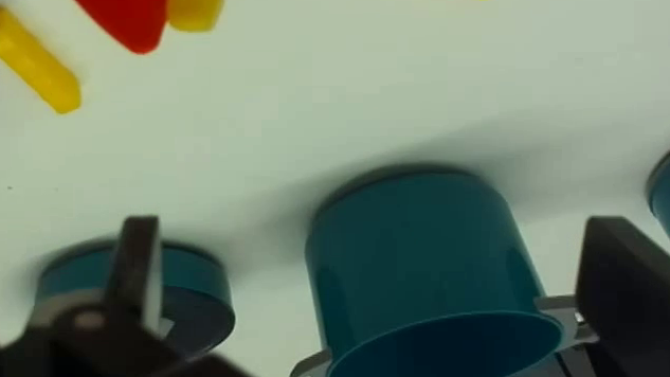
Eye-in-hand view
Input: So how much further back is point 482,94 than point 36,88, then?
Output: Approx. 8.1 centimetres
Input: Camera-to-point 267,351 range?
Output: Approx. 57.8 centimetres
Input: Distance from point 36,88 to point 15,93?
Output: Approx. 2.3 centimetres
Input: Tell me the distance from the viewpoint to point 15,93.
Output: Approx. 29.8 centimetres
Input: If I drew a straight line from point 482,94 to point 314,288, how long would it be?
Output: Approx. 13.0 centimetres
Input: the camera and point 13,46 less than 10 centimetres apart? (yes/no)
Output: No
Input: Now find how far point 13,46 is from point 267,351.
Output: Approx. 36.3 centimetres
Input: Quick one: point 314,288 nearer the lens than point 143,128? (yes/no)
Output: No
